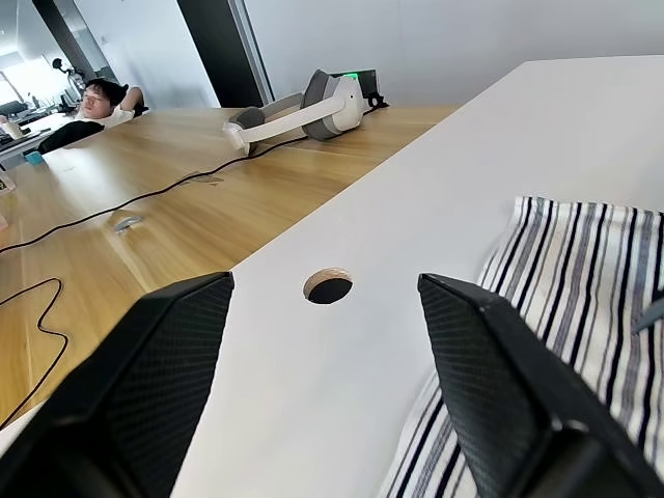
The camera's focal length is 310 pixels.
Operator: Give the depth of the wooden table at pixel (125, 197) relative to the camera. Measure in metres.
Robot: Approx. 0.643m.
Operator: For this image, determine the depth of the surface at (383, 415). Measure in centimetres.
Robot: Approx. 19.8cm.
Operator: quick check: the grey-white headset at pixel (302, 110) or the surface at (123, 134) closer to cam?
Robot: The grey-white headset at pixel (302, 110).
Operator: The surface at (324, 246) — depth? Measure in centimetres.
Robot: Approx. 34.9cm.
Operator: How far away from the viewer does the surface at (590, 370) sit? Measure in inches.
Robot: Approx. 7.4in.
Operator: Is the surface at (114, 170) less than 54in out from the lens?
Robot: Yes.
